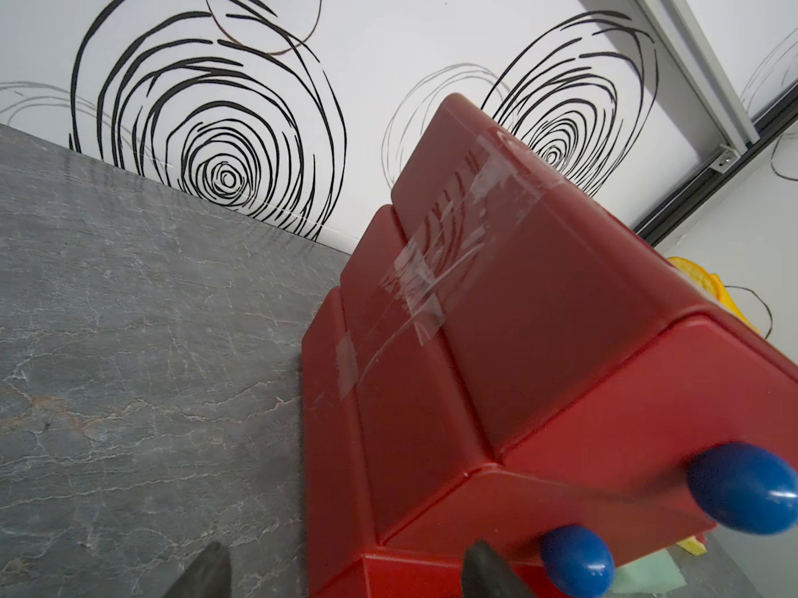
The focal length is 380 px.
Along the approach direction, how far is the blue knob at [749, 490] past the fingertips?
1.2 in.

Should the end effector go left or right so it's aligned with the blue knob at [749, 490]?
Right.

